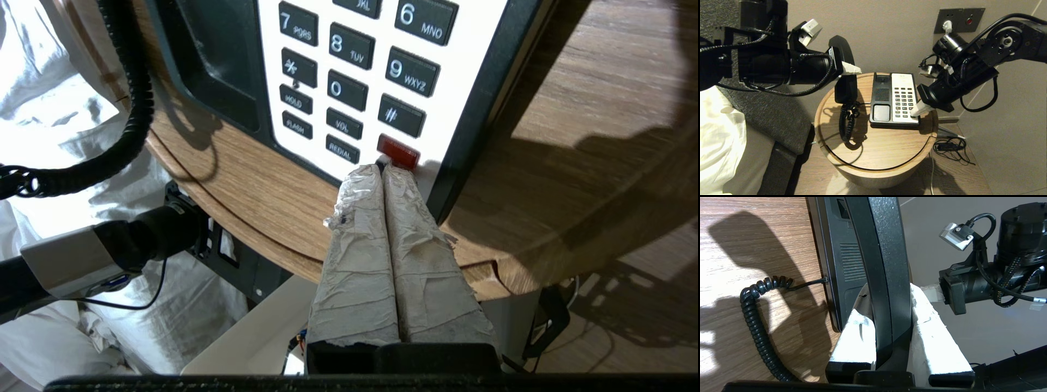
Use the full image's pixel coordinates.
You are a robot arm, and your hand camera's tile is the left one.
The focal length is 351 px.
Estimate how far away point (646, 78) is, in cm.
9.8
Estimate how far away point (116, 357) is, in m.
1.288
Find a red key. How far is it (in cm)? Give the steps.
Pixel: (398, 151)
Opposite edges: (377, 143), (418, 163)
Size in the image = sqrt((418 - 377)^2 + (163 - 143)^2) = 46 px
Real size: about 1.5 cm
Depth = focal length * real size / size in the image = 351 * 1.5 / 46 = 11.4 cm
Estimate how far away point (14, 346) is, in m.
1.104
